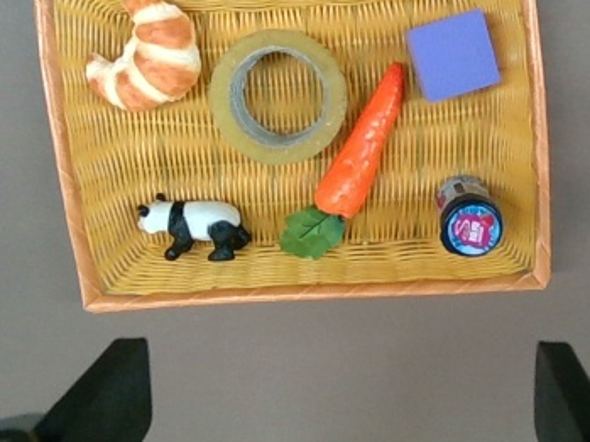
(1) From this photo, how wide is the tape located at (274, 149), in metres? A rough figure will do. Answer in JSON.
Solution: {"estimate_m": 0.11}
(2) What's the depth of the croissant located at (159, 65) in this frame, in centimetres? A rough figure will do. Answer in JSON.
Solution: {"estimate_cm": 53}
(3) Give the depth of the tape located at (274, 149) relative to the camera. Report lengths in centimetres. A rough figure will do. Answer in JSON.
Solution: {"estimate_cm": 54}
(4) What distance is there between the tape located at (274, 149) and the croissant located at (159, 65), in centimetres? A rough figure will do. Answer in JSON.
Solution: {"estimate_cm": 12}
